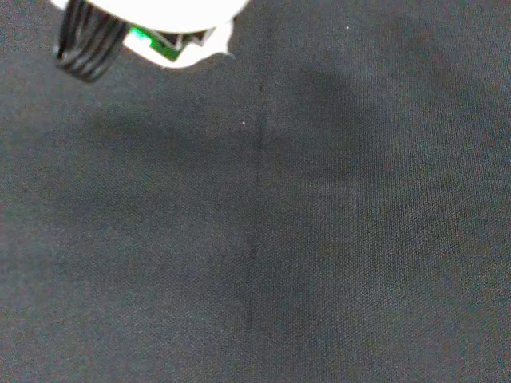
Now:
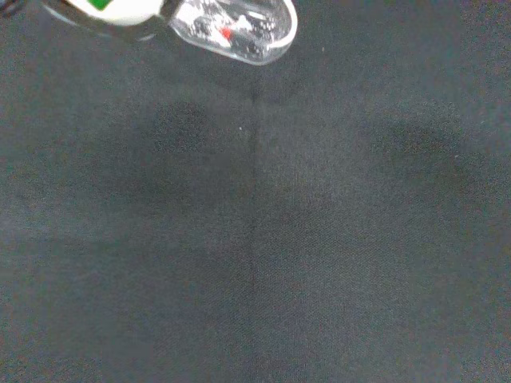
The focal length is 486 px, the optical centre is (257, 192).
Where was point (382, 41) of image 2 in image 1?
[419, 16]
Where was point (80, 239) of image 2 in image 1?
[44, 256]
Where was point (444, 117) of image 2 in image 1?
[495, 110]
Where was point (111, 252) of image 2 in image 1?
[80, 273]
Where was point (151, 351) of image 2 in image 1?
out of view
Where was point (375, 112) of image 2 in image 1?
[409, 103]
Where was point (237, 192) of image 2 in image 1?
[236, 201]
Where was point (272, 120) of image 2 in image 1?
[282, 113]
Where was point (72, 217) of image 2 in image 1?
[36, 229]
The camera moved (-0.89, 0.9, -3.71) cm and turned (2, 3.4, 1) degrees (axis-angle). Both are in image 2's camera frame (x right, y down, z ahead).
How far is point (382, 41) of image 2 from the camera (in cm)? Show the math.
Same point in image 1: (419, 16)
Lens distortion: small
With the camera's turn undone = (419, 16) rotated by (-2, -3.4, -1) degrees = (383, 35)
Disparity in y = 35 - 41 = -6 px, too small to triangulate
Estimated depth ≈ 24.8 cm
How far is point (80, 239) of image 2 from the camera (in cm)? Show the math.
Same point in image 1: (44, 256)
Lens distortion: small
With the camera's turn undone = (44, 256) rotated by (-2, -3.4, -1) degrees = (9, 280)
Disparity in x = 9 - 80 = -71 px
Pixels from centre = 9 - 257 = -248 px
Depth = (focal length · move right - pixels from centre · move ahead) / disparity = (486 · (-0.89) - (-248) · (-3.71)) / (-71) = (-432.54 - 920.08) / (-71) = -1352.62 / (-71) = 19.1 cm
